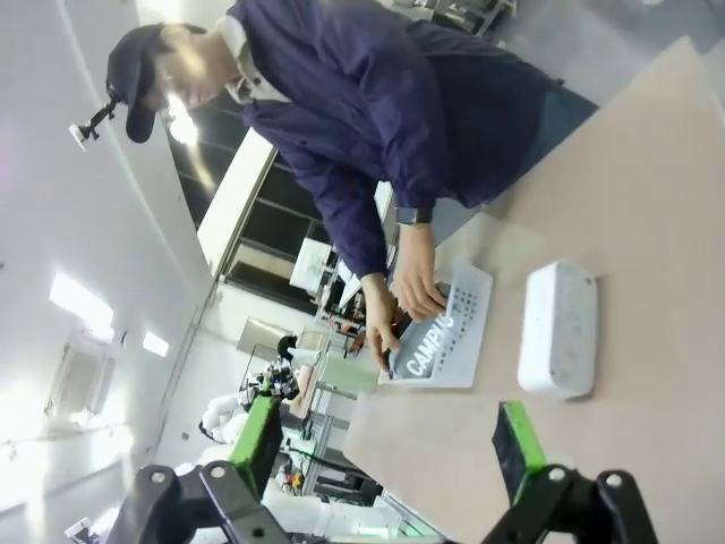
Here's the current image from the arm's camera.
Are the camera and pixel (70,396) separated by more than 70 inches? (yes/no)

Yes

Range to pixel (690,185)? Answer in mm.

293 millimeters

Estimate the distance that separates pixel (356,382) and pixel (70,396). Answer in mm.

2546 millimeters

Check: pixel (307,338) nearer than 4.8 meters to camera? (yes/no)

Yes

